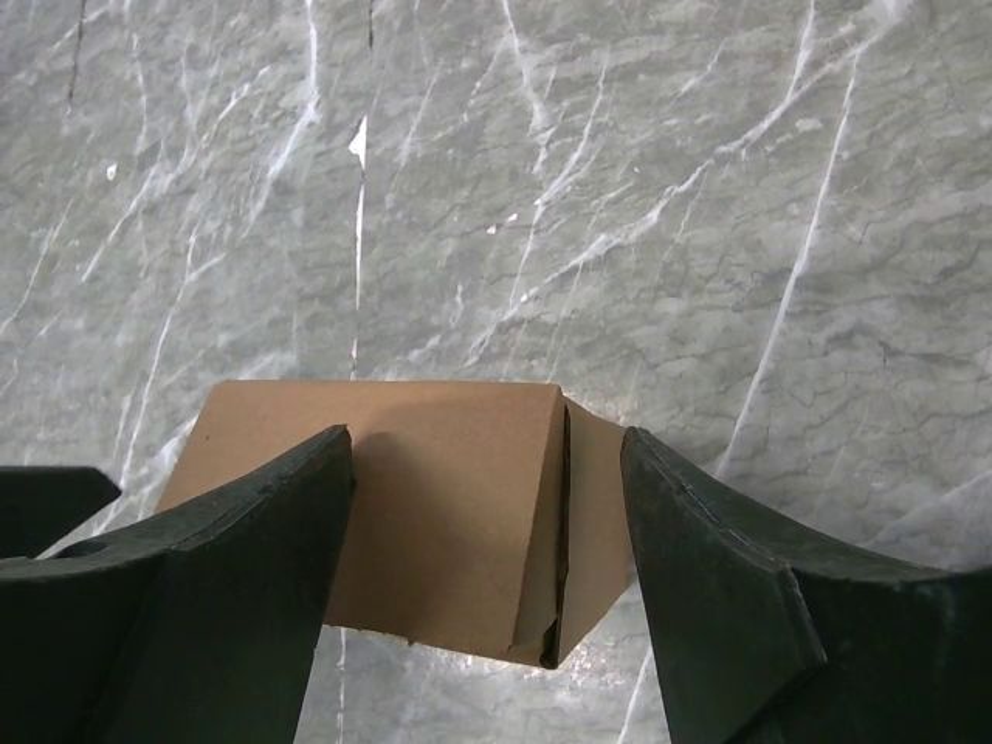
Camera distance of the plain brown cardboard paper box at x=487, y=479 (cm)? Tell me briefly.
Its depth is about 14.1 cm.

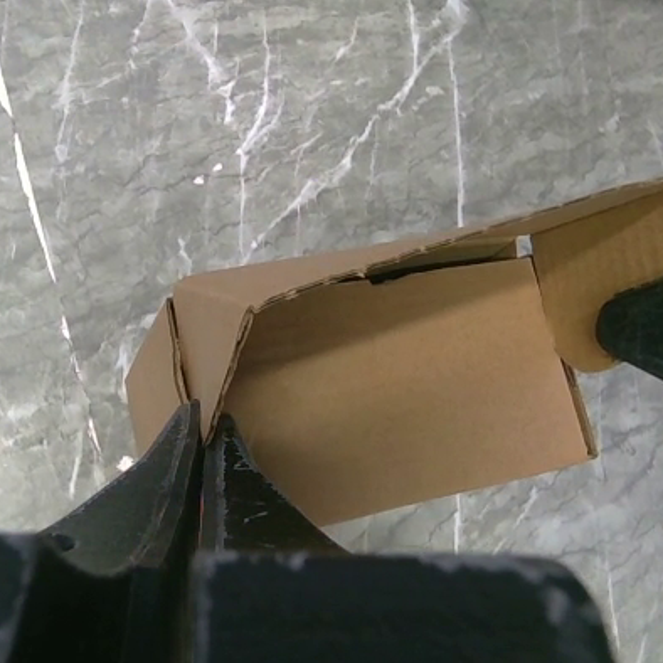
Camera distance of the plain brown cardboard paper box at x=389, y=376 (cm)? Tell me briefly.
Its depth is about 16.5 cm.

